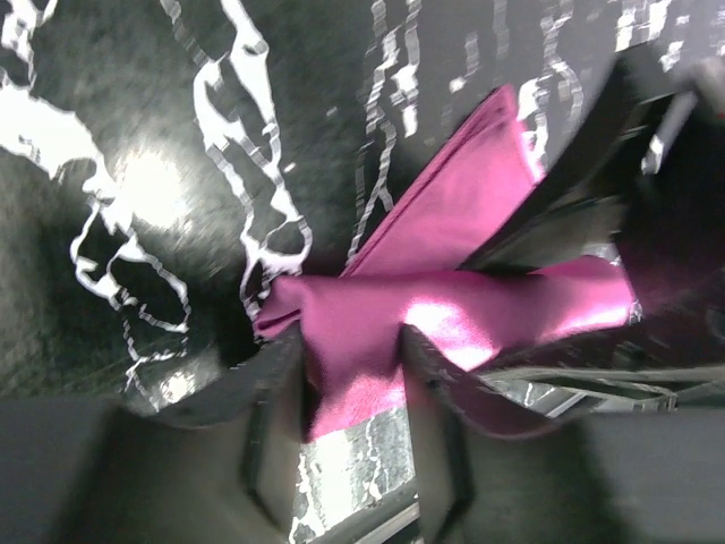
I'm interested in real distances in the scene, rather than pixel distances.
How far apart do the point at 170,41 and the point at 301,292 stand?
8.2 centimetres

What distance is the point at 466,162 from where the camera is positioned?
8.10 inches

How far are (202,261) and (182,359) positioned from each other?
0.109 ft

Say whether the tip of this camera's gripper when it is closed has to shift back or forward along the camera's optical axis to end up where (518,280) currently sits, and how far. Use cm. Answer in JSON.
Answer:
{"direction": "forward", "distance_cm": 4.8}

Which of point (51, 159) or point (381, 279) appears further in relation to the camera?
point (381, 279)

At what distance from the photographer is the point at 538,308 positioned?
0.193m

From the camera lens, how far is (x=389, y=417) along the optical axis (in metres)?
0.213

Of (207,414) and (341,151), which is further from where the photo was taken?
(341,151)

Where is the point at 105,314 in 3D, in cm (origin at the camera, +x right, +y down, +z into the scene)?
(-7.5, 1.1, 12.7)

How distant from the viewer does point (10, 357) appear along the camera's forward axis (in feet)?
0.377

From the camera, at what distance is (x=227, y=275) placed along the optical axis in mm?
147

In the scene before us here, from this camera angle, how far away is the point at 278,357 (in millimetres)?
107

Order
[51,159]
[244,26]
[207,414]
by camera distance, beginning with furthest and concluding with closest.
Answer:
1. [244,26]
2. [51,159]
3. [207,414]

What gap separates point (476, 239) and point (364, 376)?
0.103 m

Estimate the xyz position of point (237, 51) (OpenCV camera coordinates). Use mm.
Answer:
(-39, -69, 134)

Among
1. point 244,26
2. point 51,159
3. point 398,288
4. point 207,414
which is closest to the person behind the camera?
point 207,414

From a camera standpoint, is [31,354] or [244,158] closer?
[31,354]

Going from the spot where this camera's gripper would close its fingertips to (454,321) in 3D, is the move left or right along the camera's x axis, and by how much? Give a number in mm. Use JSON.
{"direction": "right", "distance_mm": 36}

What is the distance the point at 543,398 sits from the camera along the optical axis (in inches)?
12.41

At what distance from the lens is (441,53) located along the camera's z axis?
185mm

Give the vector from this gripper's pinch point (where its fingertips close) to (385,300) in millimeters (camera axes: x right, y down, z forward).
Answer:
(9, -11, 4)

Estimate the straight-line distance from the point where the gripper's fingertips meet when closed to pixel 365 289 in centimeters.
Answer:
1.5

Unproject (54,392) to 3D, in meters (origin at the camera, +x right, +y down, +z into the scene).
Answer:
(-0.087, 0.033, 0.123)

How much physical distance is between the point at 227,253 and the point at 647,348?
0.431ft

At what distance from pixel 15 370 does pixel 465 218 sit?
17.8cm

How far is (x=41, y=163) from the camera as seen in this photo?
0.111 m

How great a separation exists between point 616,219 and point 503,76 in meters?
0.090
